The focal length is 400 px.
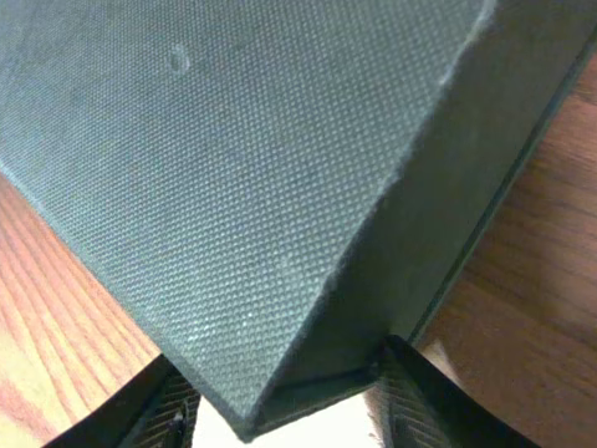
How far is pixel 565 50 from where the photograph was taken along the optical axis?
102mm

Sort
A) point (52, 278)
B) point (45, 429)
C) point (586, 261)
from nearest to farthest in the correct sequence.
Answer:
point (586, 261), point (45, 429), point (52, 278)

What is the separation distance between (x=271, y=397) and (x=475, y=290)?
3.05 inches

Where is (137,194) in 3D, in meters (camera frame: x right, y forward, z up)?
(-0.030, 0.074, 0.005)

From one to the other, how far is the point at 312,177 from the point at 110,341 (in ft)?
0.488

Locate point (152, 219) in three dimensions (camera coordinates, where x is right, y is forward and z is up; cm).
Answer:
(-2.6, 7.2, 0.1)

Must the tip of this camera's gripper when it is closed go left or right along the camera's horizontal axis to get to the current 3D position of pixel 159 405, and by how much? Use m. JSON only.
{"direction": "left", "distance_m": 0.019}

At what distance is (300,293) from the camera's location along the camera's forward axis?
61mm

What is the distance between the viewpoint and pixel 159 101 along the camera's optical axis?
76 millimetres

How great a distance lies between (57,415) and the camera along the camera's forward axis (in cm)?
17.5

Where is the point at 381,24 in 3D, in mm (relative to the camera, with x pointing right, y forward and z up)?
(13, 64, 32)

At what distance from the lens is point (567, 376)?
10.2 cm

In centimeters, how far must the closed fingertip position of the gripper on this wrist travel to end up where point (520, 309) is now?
6.7

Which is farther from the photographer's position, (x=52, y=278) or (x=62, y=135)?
(x=52, y=278)

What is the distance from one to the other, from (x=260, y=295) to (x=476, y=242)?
7.9cm

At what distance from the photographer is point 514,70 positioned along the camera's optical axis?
0.078 metres

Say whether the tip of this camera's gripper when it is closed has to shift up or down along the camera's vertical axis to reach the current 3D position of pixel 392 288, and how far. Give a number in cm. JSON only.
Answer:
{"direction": "up", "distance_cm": 2.1}

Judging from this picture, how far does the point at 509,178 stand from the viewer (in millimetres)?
116

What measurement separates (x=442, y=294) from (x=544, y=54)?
0.064 m

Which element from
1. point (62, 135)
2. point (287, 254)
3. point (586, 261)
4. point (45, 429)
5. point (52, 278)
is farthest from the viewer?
point (52, 278)

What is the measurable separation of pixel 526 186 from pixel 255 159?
0.087 m

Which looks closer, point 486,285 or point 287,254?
point 287,254

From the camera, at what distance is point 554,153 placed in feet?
0.379

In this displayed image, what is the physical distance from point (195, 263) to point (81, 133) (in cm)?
4.2

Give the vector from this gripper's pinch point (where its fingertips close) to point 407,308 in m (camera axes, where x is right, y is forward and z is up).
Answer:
(0.030, 0.003, 0.014)

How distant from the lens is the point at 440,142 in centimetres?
6.7

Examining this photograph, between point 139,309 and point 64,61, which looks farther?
point 64,61
